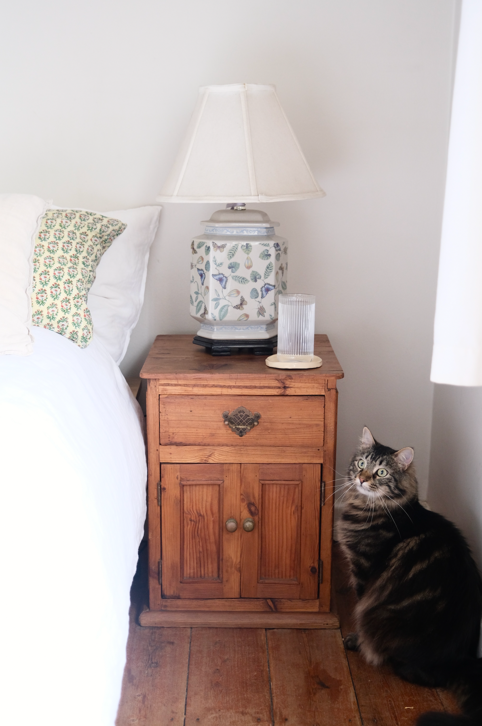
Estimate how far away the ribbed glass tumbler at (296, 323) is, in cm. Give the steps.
Edges: (297, 294), (295, 360)
True span ≈ 15.9 cm
Apparent span = √((297 - 295)² + (360 - 294)²) = 66 px
Focal length ≈ 610 px
Distance = focal length × true span / apparent span = 610 × 15.9 / 66 = 147.0 cm
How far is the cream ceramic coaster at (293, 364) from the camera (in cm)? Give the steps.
Edges: (265, 360), (322, 362)
True span ≈ 13.4 cm
Apparent span = √((322 - 265)² + (362 - 360)²) = 57 px
Distance = focal length × true span / apparent span = 610 × 13.4 / 57 = 143.4 cm
